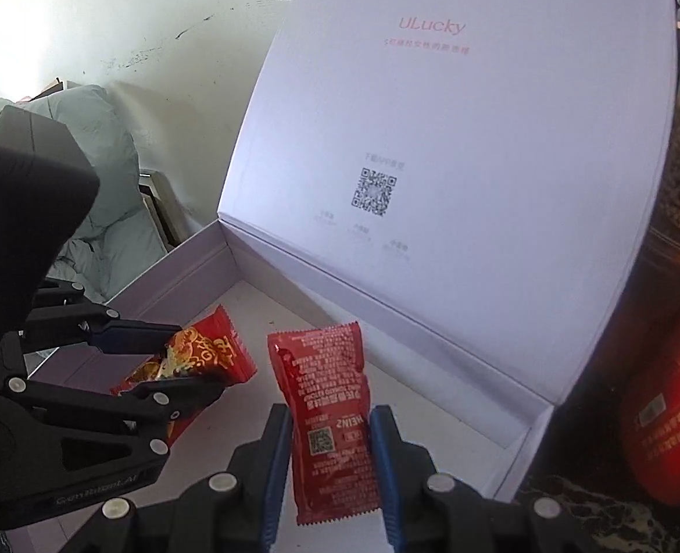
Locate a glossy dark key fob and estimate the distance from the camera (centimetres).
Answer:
No glossy dark key fob visible.
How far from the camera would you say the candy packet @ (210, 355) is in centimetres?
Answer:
18.1
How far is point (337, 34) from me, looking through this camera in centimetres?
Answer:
16.7
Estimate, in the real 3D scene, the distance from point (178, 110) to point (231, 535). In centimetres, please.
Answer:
62.8
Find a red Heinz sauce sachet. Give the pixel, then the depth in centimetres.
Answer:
(326, 402), 11.7 cm
